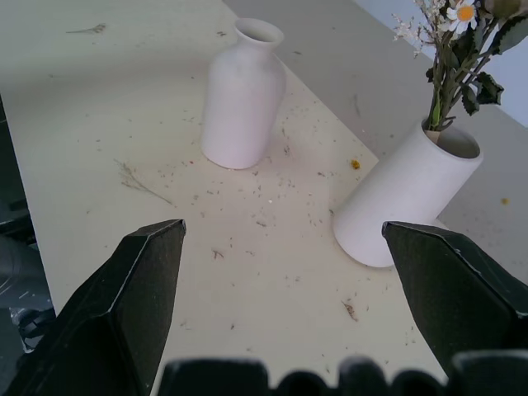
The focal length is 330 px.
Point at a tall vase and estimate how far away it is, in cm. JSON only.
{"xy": [246, 88], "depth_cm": 29.2}
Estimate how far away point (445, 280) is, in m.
0.075
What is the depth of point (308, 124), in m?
0.457
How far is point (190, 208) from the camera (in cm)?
31.8
